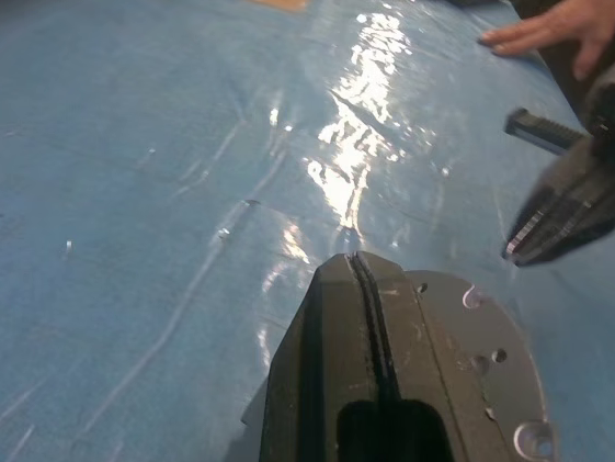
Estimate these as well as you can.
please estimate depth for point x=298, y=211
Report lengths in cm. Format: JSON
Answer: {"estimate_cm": 26.3}
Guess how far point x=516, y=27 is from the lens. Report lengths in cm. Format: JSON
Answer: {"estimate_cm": 53.8}
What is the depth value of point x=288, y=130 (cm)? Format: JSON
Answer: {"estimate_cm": 32.2}
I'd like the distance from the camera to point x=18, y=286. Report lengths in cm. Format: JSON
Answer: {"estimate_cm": 18.9}
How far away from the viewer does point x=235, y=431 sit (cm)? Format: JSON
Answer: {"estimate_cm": 16.7}
